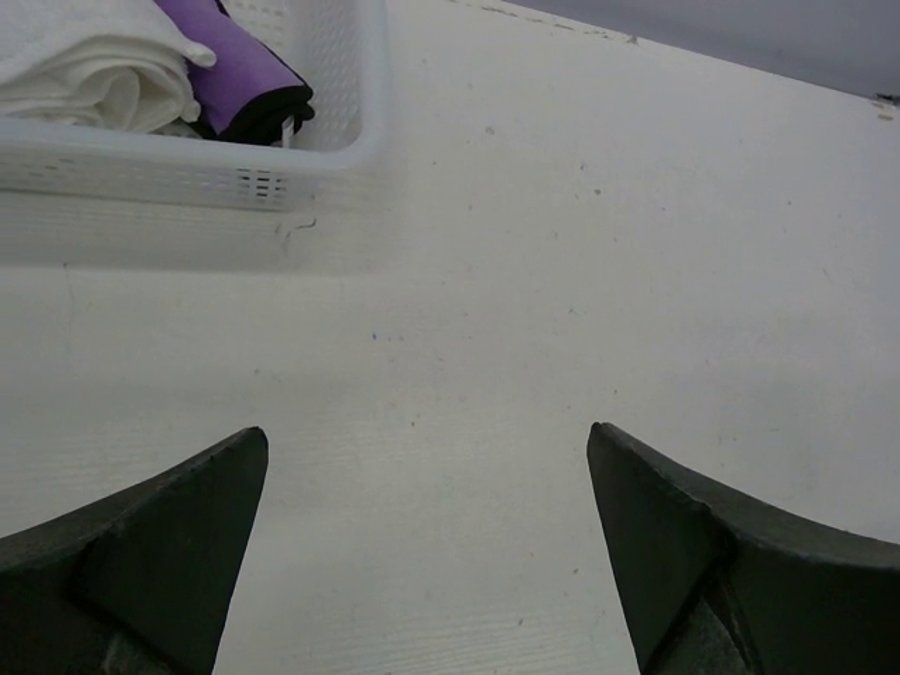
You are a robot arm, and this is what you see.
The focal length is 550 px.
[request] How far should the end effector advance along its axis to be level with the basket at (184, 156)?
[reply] about 15.2 cm
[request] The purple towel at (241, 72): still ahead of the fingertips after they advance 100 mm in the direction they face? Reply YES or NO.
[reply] YES
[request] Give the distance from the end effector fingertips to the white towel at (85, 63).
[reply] about 26.2 cm
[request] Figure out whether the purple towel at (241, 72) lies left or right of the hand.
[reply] left
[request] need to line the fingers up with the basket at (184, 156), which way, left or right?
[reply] left
